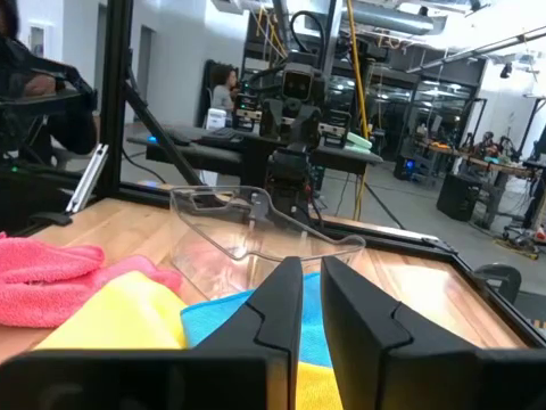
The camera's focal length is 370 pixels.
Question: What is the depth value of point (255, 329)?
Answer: About 2.5 inches from the camera.

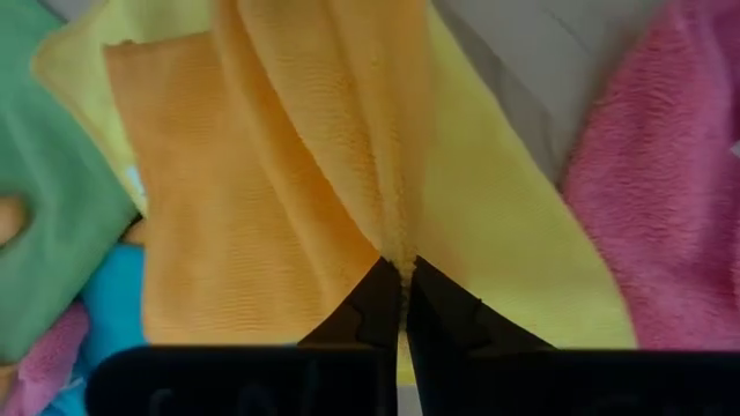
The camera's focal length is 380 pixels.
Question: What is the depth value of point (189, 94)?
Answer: About 6.9 inches from the camera.

